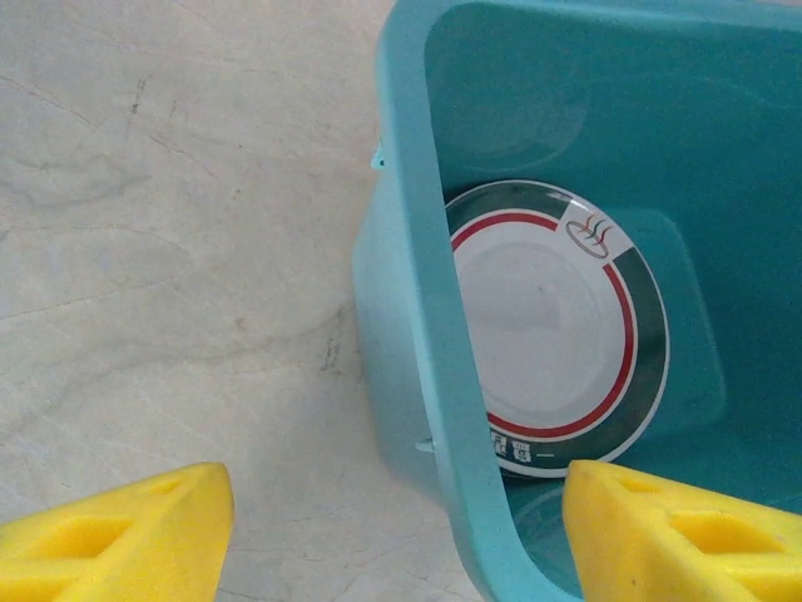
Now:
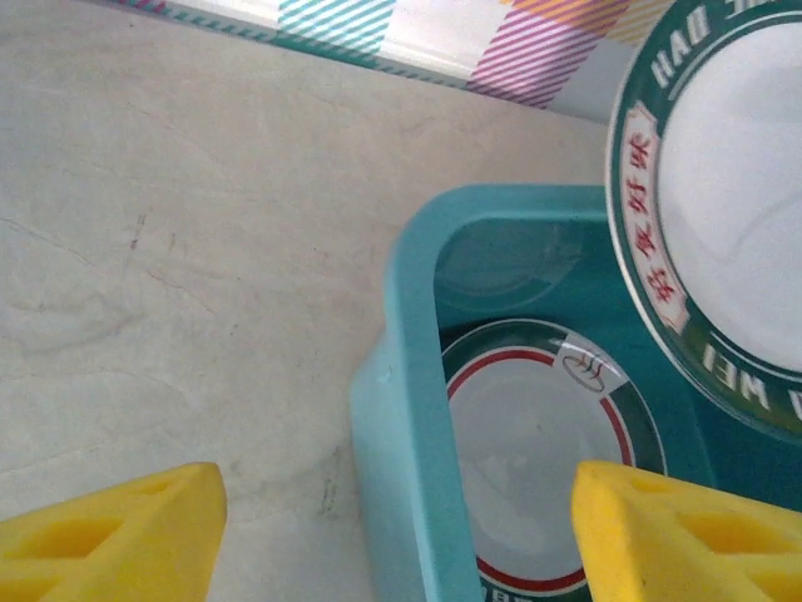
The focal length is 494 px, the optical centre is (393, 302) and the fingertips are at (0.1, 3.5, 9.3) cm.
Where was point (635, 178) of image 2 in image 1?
out of view
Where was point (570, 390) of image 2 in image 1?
[573, 257]
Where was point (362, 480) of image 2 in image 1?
[365, 340]
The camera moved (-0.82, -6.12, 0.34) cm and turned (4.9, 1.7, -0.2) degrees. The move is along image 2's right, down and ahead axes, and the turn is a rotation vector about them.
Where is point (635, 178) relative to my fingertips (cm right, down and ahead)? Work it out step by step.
In image 1: out of view, so can't triangulate
Depth by eye ~ 16.7 cm
Right of the camera = (x - centre x) * depth / focal length = (635 - 393) * 16.7 / 494 = 8.2 cm
Down from the camera = (y - centre y) * depth / focal length = (178 - 302) * 16.7 / 494 = -4.2 cm
Offset = (right, down, depth) - fingertips = (8.2, -4.2, 16.7) - (0.1, 3.5, 9.3) = (8.1, -7.7, 7.4) cm
Between the fingers? no
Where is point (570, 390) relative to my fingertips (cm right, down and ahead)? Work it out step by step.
In image 1: (573, 257)
Lens distortion: small
With the camera's turn undone = (573, 257) rotated by (-4.9, -1.7, 0.2) degrees = (556, 300)
Parallax in y = 300 - 390 = -90 px
Pixels from centre = 300 - 302 = -2 px
Depth = (focal length * move down - pixels from centre * move ahead) / parallax = (494 * (-6.12) - (-2) * 0.34) / (-90) = (-3023.28 - (-0.68)) / (-90) = -3022.6 / (-90) = 33.6 cm
Right of the camera = (x - centre x) * depth / focal length = (570 - 393) * 33.6 / 494 = 12.0 cm
Down from the camera = (y - centre y) * depth / focal length = (390 - 302) * 33.6 / 494 = 6.0 cm
Offset = (right, down, depth) - fingertips = (12.0, 6.0, 33.6) - (0.1, 3.5, 9.3) = (11.9, 2.5, 24.3) cm
Between the fingers? no
